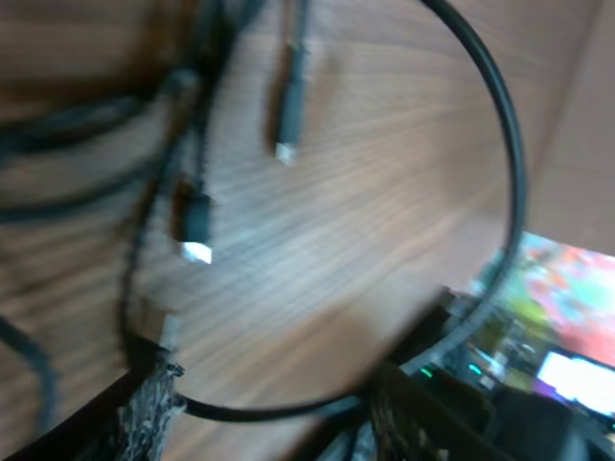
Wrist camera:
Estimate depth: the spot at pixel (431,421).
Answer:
~66mm
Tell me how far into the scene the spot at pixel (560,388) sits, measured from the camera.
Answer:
~2205mm
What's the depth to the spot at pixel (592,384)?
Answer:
~2110mm
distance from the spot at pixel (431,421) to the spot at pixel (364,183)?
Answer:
~176mm
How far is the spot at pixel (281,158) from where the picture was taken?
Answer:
~166mm
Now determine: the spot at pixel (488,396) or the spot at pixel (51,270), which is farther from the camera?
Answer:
the spot at pixel (488,396)
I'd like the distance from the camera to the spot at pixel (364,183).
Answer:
~232mm
